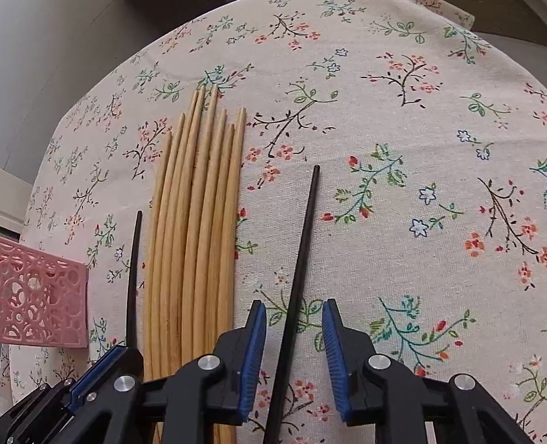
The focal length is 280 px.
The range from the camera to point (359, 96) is 15.9 centimetres.
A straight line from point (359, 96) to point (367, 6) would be 11.3 centimetres long.
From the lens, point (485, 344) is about 9.2 centimetres away.
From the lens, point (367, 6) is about 18.1 centimetres away.
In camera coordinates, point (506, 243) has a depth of 10.3 centimetres.
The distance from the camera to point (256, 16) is 21.4 centimetres.
